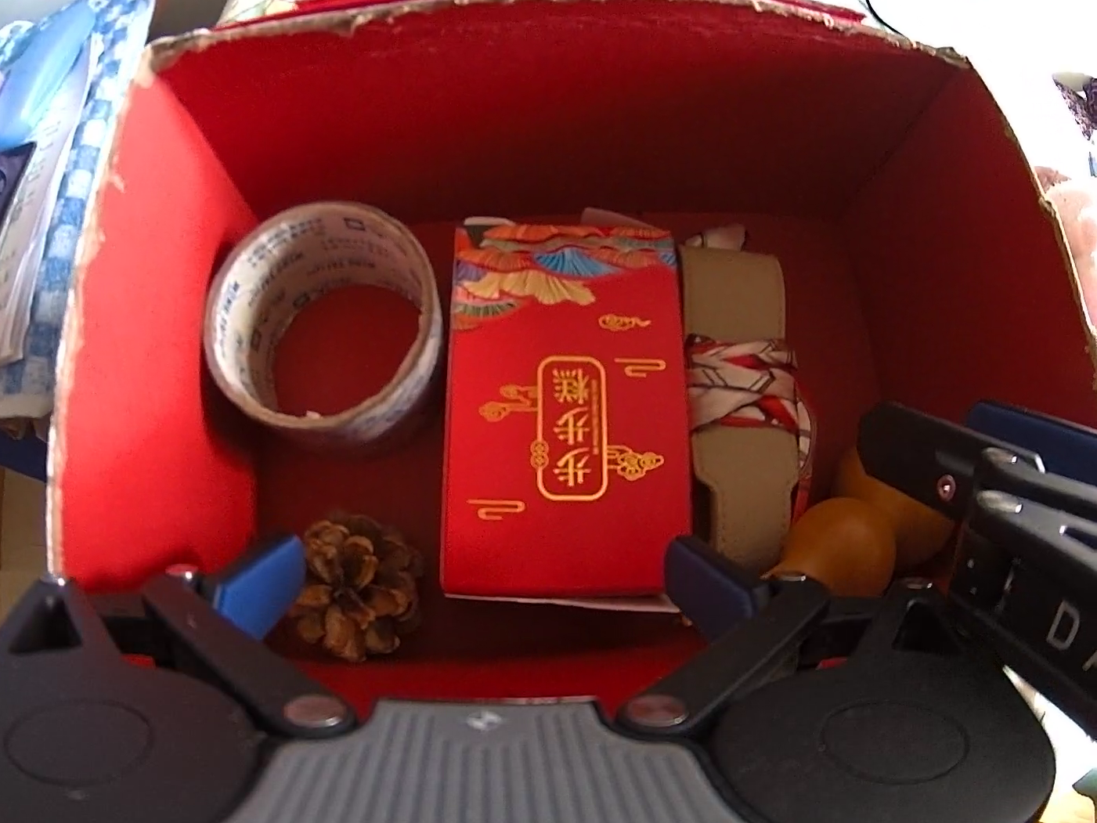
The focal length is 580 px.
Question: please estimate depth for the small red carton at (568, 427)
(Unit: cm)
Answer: 18.8cm

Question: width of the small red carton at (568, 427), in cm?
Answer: 8.0cm

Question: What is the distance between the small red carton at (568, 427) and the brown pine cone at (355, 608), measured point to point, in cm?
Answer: 9.2cm

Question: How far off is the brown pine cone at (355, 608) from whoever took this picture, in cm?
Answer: 17.7cm

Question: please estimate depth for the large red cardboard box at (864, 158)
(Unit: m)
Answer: 0.205m

